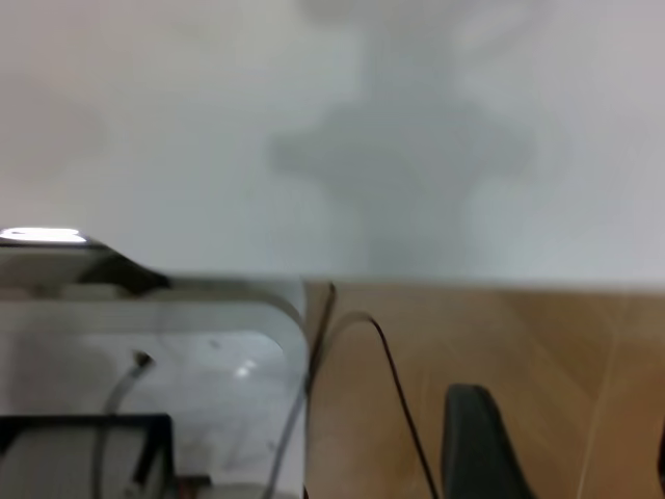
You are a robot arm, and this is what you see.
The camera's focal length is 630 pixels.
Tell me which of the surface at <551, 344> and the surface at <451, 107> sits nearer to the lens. The surface at <451, 107>.
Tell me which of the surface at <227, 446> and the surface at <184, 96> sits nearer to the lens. The surface at <184, 96>.
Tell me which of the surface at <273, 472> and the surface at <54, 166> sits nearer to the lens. The surface at <54, 166>.
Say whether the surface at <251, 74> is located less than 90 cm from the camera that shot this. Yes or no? Yes.
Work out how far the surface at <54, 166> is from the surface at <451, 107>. 24.3 cm.
